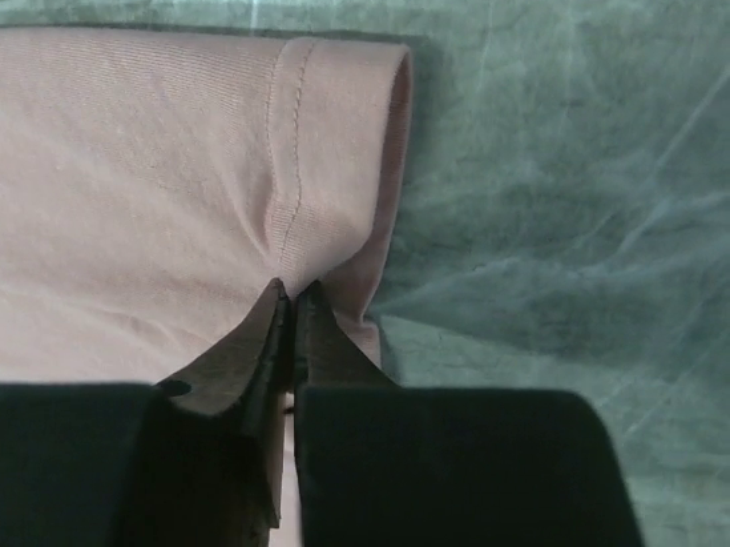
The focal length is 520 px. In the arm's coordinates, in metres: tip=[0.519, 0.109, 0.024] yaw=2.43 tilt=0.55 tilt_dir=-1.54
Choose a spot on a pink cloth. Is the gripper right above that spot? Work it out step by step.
Pink cloth: pixel (96, 193)
Going straight down, the gripper lands at: (304, 279)
Error right in the picture ≈ -0.070 m
Error up in the picture ≈ 0.017 m
Picture right, in the arm's axes = (cos(yaw), sin(yaw)) = (cos(2.43), sin(2.43)) = (-0.757, 0.653)
Picture up, in the arm's axes = (-sin(yaw), cos(yaw)) = (-0.653, -0.757)
Move = error right × picture right + error up × picture up = -0.070 × (-0.757, 0.653) + 0.017 × (-0.653, -0.757) = (0.042, -0.059) m
Goal = tip + move = (0.519, 0.109) + (0.042, -0.059) = (0.561, 0.050) m
Length of the move = √(0.042² + (-0.059)²) = 0.072 m
Lined up (within 0.02 m)? 0.072 ≥ 0.02, so no
